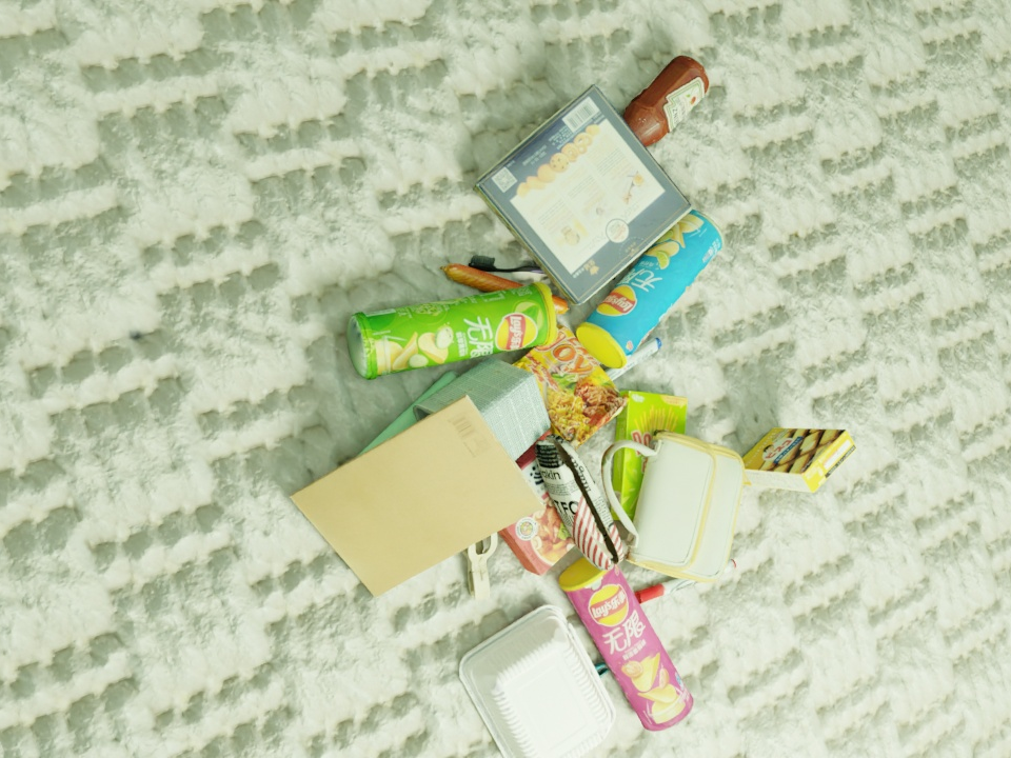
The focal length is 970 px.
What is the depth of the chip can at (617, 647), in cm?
112.4
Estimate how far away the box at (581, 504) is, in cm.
105.3
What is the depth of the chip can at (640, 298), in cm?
115.6
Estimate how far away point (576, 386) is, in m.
1.081
